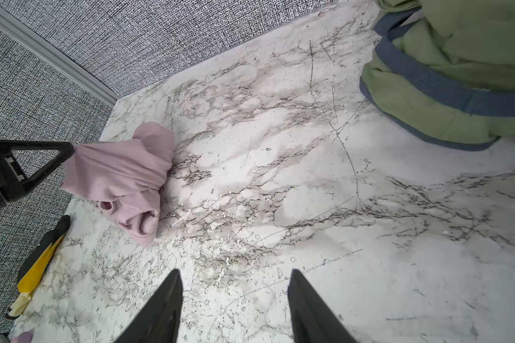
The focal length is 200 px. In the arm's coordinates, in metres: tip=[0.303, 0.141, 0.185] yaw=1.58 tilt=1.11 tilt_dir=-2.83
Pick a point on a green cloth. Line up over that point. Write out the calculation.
Green cloth: pixel (472, 39)
Going straight down, the gripper lands at: (315, 291)
Error right in the picture ≈ 0.170 m
Error up in the picture ≈ 0.151 m
Picture right, in the arm's axes = (cos(yaw), sin(yaw)) = (cos(1.58), sin(1.58)) = (-0.009, 1.000)
Picture up, in the arm's axes = (-sin(yaw), cos(yaw)) = (-1.000, -0.009)
Move = error right * picture right + error up * picture up = 0.170 * (-0.009, 1.000) + 0.151 * (-1.000, -0.009) = (-0.153, 0.169) m
New position = tip + move = (0.303, 0.141) + (-0.153, 0.169) = (0.150, 0.310) m
Length of the move = sqrt((-0.153)^2 + 0.169^2) = 0.228 m
Lined up before the move (within 0.02 m)? 0.228 >= 0.02, so no
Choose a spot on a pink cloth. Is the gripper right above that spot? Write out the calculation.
Pink cloth: pixel (116, 174)
Going straight down, the gripper lands at: (315, 291)
Error right in the picture ≈ -0.262 m
Error up in the picture ≈ 0.160 m
Picture right, in the arm's axes = (cos(yaw), sin(yaw)) = (cos(1.58), sin(1.58)) = (-0.009, 1.000)
Picture up, in the arm's axes = (-sin(yaw), cos(yaw)) = (-1.000, -0.009)
Move = error right * picture right + error up * picture up = -0.262 * (-0.009, 1.000) + 0.160 * (-1.000, -0.009) = (-0.158, -0.263) m
New position = tip + move = (0.303, 0.141) + (-0.158, -0.263) = (0.145, -0.122) m
Length of the move = sqrt((-0.158)^2 + (-0.263)^2) = 0.307 m
Lined up (within 0.02 m)? 0.307 >= 0.02, so no
